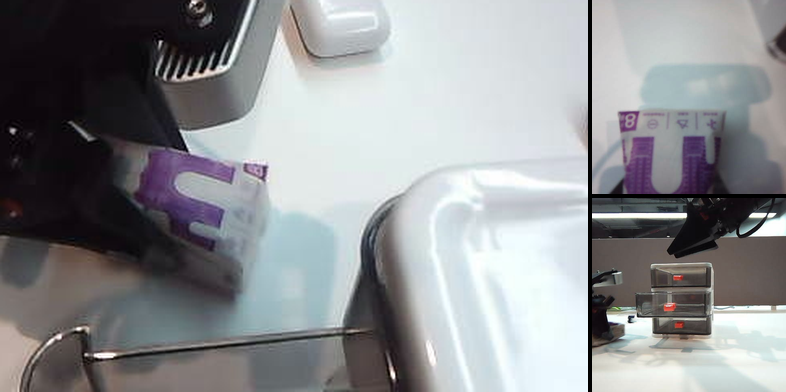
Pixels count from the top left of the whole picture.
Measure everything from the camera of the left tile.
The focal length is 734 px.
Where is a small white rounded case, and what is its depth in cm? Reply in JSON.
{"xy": [340, 7], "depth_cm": 36.9}
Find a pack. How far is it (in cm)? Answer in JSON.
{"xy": [208, 208], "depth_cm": 26.5}
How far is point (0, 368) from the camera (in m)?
0.292
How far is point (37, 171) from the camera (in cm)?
22.4
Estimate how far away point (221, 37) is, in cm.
18.1
